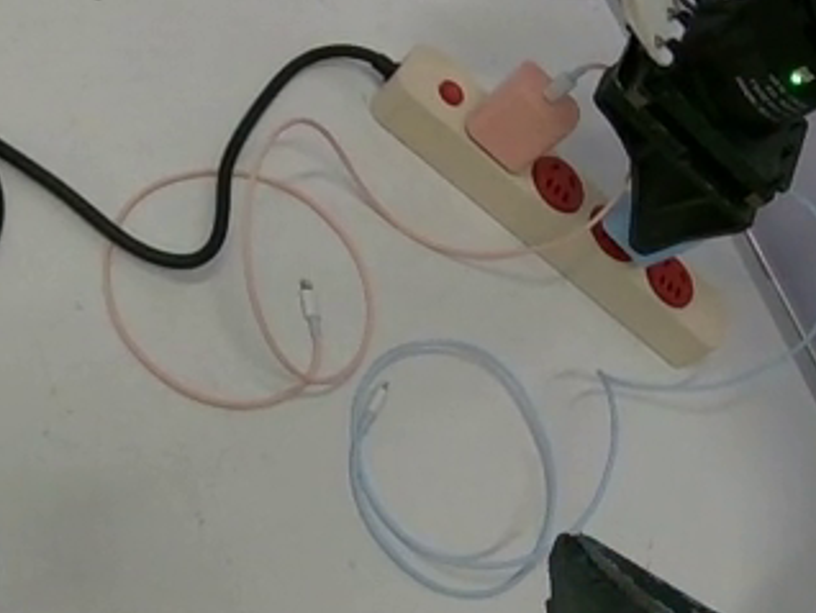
To get to the beige power strip, must the pink plug move right or left in the picture? -> right
For the beige power strip to reach the pink plug, which vertical direction in the image does it need to move? -> up
Is the pink plug narrower than a width of 2 cm? (yes/no) -> no
